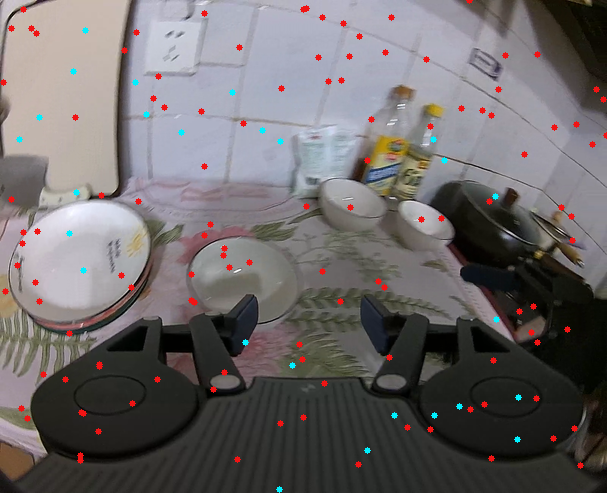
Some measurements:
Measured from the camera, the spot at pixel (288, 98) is 46.6 cm away.
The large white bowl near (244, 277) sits 33.8 cm from the camera.
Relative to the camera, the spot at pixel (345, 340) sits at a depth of 33.3 cm.
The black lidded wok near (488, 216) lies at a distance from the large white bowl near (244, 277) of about 50.4 cm.
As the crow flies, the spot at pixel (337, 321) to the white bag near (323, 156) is 30.7 cm.
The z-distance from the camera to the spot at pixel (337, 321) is 35.3 cm.
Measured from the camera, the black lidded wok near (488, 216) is 51.3 cm away.
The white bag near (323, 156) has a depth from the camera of 51.9 cm.
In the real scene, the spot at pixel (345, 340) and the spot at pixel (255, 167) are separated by 36.6 cm, point to point.
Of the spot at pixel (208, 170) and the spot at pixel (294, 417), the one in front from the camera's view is the spot at pixel (294, 417).
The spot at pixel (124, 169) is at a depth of 45.1 cm.
